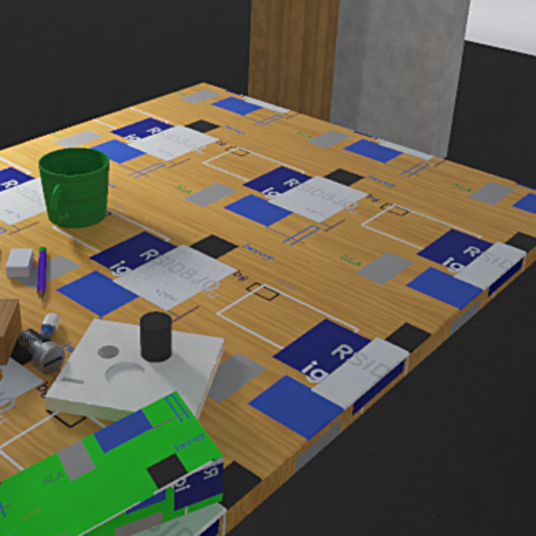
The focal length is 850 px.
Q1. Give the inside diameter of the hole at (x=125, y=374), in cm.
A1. 3.9

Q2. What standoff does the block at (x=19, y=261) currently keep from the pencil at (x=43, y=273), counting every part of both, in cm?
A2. 0.6

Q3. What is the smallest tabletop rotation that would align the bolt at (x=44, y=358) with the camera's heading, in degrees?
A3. 47

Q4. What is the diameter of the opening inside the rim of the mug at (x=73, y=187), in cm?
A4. 8.6

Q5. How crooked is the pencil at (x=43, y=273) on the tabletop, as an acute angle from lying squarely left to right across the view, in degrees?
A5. 78

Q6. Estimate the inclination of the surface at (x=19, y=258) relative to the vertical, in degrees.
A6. 90

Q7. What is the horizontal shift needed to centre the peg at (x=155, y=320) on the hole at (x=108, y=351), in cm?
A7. 4.8

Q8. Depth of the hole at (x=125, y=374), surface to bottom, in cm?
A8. 0.4

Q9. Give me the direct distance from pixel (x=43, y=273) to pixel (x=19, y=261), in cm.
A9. 3.5

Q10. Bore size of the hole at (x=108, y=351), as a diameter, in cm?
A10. 2.2

